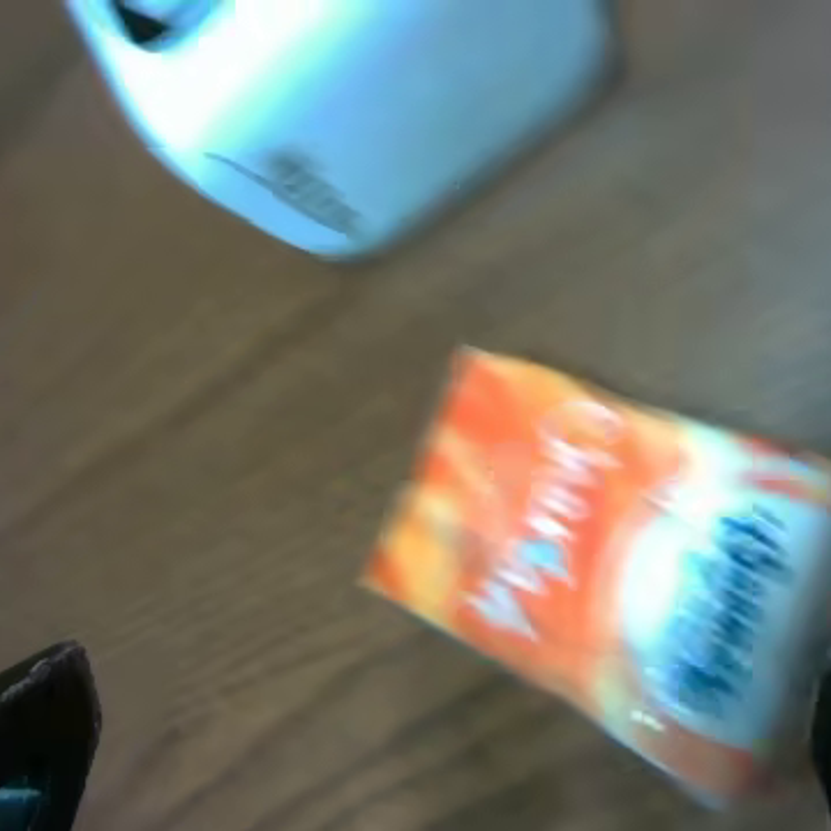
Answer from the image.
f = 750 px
Input: From the camera's view, which of the two is not the rightmost: the white scanner at (x=342, y=93) or the orange packet at (x=608, y=555)?
A. the white scanner
B. the orange packet
Output: A. the white scanner
Input: After applying np.flipud to the image, which would appear lower, the orange packet at (x=608, y=555) or the white scanner at (x=342, y=93)?
A. the orange packet
B. the white scanner
Output: B. the white scanner
Input: Counting pixel columns from the left edge, does the white scanner at (x=342, y=93) sit in a higher-numbered column than the orange packet at (x=608, y=555)?
A. no
B. yes
Output: A. no
